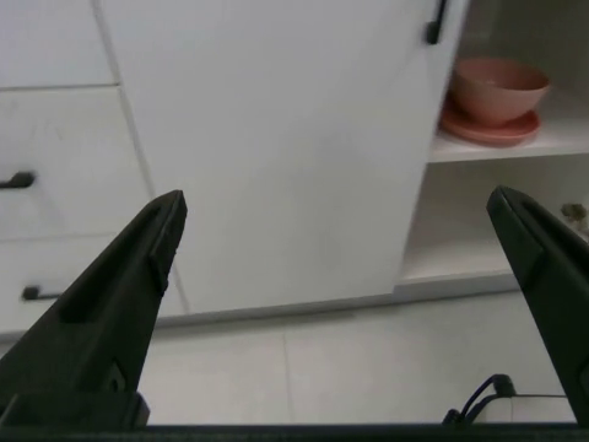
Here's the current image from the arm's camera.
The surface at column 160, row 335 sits 81.0 centimeters from the camera.
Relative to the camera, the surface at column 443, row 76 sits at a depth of 49.6 centimeters.
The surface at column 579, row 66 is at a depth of 72.0 centimeters.
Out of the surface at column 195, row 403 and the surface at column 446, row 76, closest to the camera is the surface at column 446, row 76.
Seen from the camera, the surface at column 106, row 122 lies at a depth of 48.4 centimeters.
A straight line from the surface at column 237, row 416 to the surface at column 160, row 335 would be 22.9 centimeters long.
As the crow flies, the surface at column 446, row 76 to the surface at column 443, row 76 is 0.4 centimeters.
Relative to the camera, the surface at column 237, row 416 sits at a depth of 70.5 centimeters.
